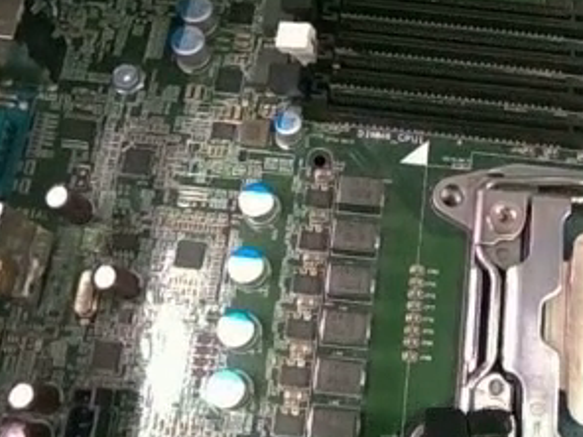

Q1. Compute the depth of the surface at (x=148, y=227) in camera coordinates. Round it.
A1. Close to 7in.

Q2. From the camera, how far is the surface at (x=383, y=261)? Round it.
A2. 7in from the camera.

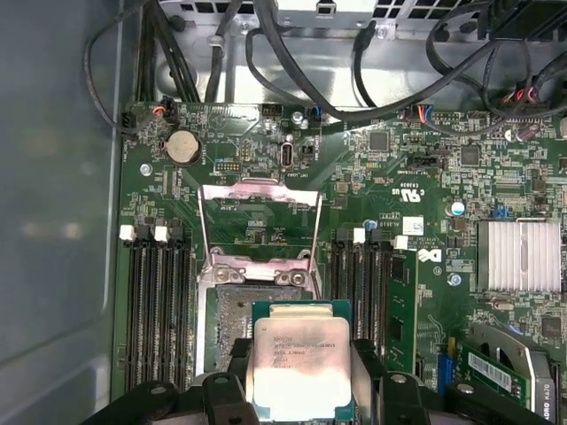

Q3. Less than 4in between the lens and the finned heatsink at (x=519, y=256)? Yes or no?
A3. No

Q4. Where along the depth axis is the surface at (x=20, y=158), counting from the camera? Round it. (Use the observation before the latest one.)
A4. Its depth is about 8in.

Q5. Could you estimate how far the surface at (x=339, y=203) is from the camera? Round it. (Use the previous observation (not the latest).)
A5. Its depth is about 7in.

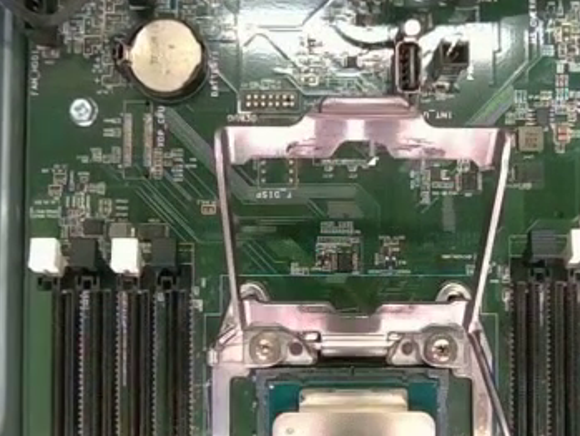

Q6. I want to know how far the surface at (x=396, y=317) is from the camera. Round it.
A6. It's roughly 7in from the lens.

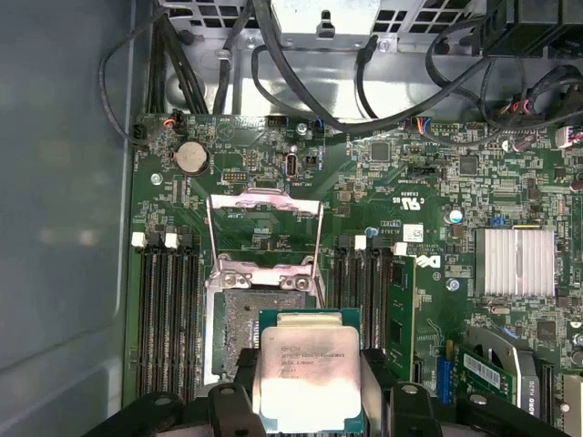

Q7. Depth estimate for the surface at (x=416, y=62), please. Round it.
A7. About 10in.

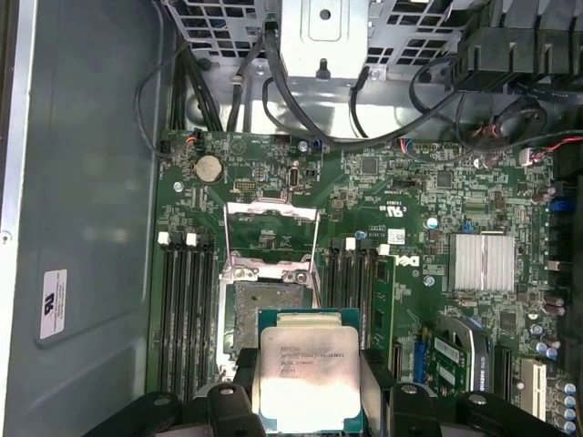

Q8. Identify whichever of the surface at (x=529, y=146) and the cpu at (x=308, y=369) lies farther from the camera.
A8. The surface at (x=529, y=146) is the more distant one.

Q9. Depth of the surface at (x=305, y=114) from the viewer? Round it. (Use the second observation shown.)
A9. About 9in from the camera.

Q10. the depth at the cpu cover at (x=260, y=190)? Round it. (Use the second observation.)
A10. I'd say 9in.

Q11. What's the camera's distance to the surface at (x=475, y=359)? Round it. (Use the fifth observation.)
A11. The camera is 8in from the surface at (x=475, y=359).

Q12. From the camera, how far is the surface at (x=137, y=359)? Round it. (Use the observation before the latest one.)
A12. It's roughly 9in from the lens.

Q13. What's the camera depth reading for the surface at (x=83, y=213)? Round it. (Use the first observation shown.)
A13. I'd say 7in.

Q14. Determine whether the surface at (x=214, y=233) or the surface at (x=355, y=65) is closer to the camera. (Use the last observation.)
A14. The surface at (x=355, y=65) is closest.

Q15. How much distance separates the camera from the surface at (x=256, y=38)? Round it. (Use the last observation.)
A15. 10in from the camera.

